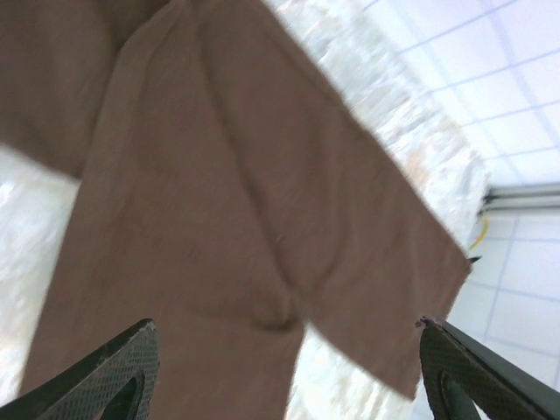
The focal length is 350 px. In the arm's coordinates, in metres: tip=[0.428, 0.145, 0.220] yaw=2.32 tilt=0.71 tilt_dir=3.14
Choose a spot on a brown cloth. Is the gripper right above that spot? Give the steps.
Brown cloth: pixel (241, 213)
Where the gripper would land: (153, 265)
Error right in the picture ~ 0.079 m
Error up in the picture ~ 0.044 m
Picture right, in the arm's axes = (cos(yaw), sin(yaw)) = (cos(2.32), sin(2.32)) = (-0.681, 0.732)
Picture up, in the arm's axes = (-sin(yaw), cos(yaw)) = (-0.732, -0.681)
Move = error right * picture right + error up * picture up = 0.079 * (-0.681, 0.732) + 0.044 * (-0.732, -0.681) = (-0.086, 0.028) m
Goal = tip + move = (0.428, 0.145) + (-0.086, 0.028) = (0.342, 0.173) m
Length of the move = sqrt((-0.086)**2 + 0.028**2) = 0.090 m
Lined up (within 0.02 m)? 0.090 >= 0.02, so no
